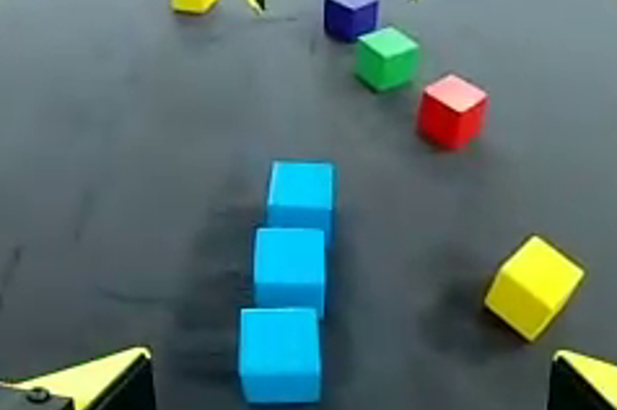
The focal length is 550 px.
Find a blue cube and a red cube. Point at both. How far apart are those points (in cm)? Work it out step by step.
Blue cube: pixel (281, 369), depth: about 19.3 cm
Red cube: pixel (454, 107), depth: about 31.8 cm
Difference across the image: about 14.0 cm
Depth difference = 31.8 - 19.3 = 12.5 cm
Distance = sqrt(difference across the image^2 + depth difference^2) = sqrt(14.0^2 + 12.5^2) = 18.8 cm
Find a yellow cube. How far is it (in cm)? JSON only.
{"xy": [535, 284], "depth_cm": 22.7}
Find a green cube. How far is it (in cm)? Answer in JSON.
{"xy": [390, 55], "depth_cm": 35.8}
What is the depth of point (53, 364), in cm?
21.0
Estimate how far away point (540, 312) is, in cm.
22.5
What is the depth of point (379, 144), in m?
0.337
